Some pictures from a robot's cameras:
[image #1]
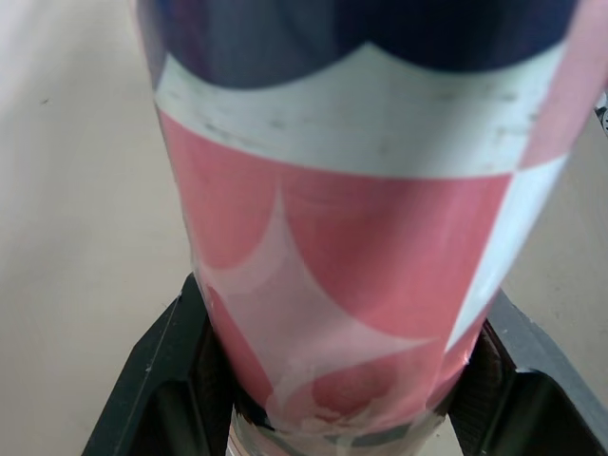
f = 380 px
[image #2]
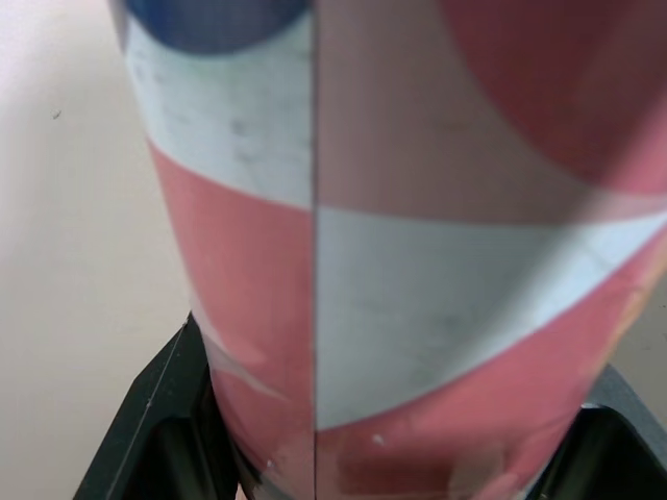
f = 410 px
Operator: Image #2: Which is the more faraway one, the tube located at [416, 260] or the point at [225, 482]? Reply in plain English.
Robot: Measured from the camera, the farther of the tube located at [416, 260] and the point at [225, 482] is the point at [225, 482].
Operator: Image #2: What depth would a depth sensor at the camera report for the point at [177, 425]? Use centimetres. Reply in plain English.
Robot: In camera coordinates, the point at [177, 425] has a depth of 6.0 centimeters.
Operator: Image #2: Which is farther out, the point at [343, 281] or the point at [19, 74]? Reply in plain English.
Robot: Seen from the camera, of the point at [343, 281] and the point at [19, 74] the further one is the point at [19, 74].
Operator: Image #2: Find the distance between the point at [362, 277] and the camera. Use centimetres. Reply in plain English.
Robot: The point at [362, 277] appears at a camera distance of 4.9 centimeters.
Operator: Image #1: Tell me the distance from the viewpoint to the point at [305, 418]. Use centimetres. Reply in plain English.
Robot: The point at [305, 418] has a depth from the camera of 6.0 centimeters.
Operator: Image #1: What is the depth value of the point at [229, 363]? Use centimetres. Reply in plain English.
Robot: The camera's distance to the point at [229, 363] comes out to 6.6 centimeters.
